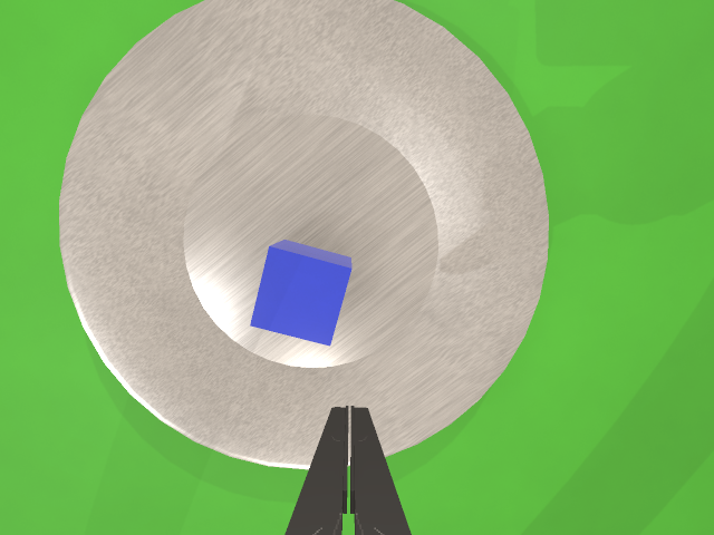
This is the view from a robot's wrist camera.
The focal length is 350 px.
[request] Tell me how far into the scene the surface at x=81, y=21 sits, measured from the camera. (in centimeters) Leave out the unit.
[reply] 17.4
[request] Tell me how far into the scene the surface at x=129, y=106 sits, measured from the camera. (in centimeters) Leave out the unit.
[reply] 16.4
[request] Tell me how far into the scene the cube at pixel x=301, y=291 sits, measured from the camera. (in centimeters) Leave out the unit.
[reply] 15.6
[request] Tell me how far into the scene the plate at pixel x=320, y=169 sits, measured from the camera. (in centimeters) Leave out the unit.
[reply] 18.4
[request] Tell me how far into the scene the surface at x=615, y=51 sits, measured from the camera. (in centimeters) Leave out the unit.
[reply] 18.2
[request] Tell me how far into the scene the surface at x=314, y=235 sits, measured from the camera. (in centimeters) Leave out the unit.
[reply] 19.0
